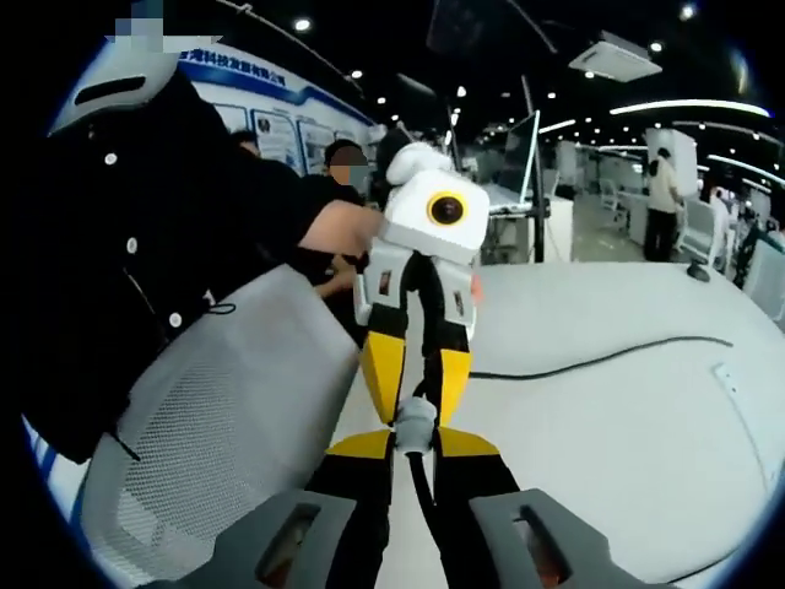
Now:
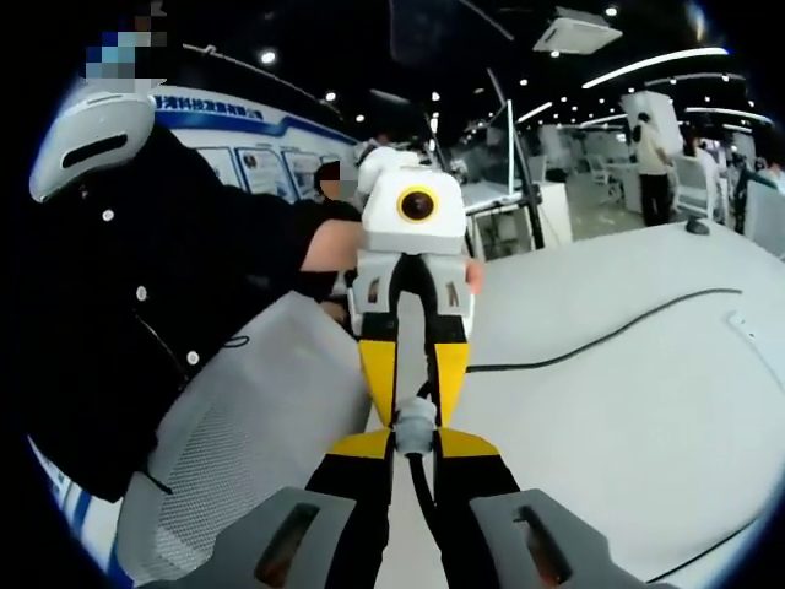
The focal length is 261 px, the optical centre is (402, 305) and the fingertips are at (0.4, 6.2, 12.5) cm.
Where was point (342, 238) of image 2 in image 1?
[348, 222]
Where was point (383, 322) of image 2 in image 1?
[392, 317]
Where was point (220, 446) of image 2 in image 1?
[192, 414]
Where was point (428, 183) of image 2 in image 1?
[463, 191]
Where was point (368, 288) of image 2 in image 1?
[379, 280]
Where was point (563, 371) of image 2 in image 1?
[551, 386]
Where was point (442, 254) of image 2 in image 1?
[452, 261]
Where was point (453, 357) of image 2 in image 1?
[456, 364]
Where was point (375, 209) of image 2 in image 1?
[404, 203]
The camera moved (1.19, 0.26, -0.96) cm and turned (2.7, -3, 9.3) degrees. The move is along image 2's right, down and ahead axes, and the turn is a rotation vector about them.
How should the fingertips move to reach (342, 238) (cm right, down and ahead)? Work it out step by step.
Match in image 1: (348, 222)
Lens distortion: too large to triangulate
Depth ≈ 30.0 cm
Right of the camera ≈ -7.2 cm
Down from the camera ≈ -8.0 cm
From the fingertips = (right, down, depth) − fingertips = (-7.2, -8.0, 30.0) − (0.4, 6.2, 12.5) = (-7.6, -14.2, 17.5) cm
If I closed now, would that point be between the fingertips? no
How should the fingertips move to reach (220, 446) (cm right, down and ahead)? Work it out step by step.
Match in image 1: (192, 414)
Lens distortion: too large to triangulate
Depth ≈ 18.8 cm
Right of the camera ≈ -18.6 cm
Down from the camera ≈ 14.4 cm
From the fingertips = (right, down, depth) − fingertips = (-18.6, 14.4, 18.8) − (0.4, 6.2, 12.5) = (-19.0, 8.2, 6.3) cm
If I closed now, would that point be between the fingertips? no
